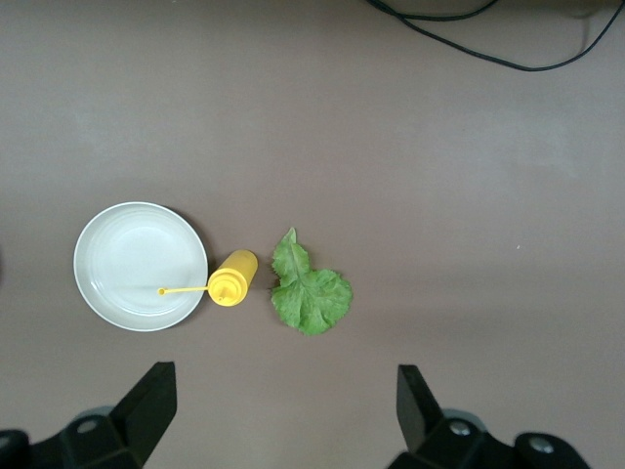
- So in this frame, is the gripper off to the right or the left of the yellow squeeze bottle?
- right
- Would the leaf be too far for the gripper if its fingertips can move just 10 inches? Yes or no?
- yes
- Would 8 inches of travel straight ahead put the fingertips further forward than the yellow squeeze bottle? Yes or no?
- no
